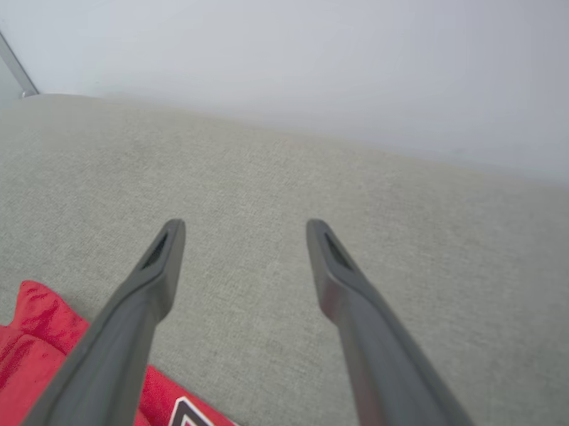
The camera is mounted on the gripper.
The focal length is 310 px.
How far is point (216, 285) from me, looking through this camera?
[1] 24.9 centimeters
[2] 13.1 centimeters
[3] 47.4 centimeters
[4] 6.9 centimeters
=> 1
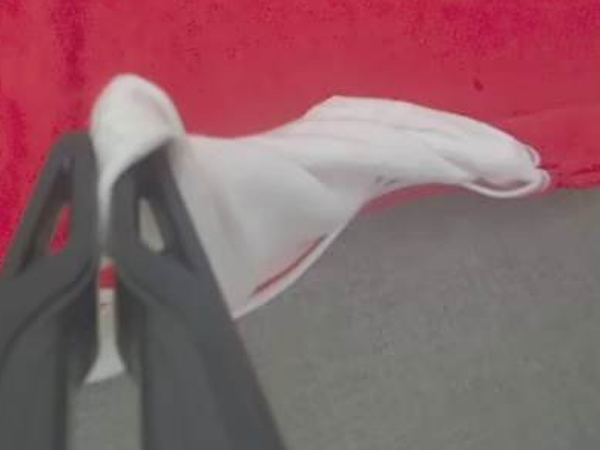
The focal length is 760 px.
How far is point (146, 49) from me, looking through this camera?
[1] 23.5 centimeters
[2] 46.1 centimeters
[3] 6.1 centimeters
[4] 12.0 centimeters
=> 1
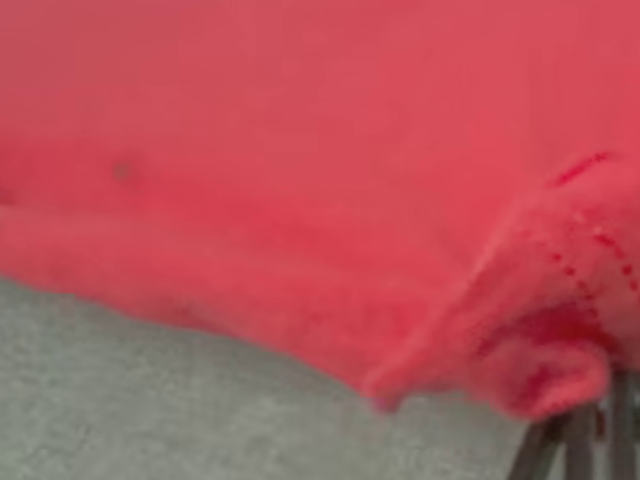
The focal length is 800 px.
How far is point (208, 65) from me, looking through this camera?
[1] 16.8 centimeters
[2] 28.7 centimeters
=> 2
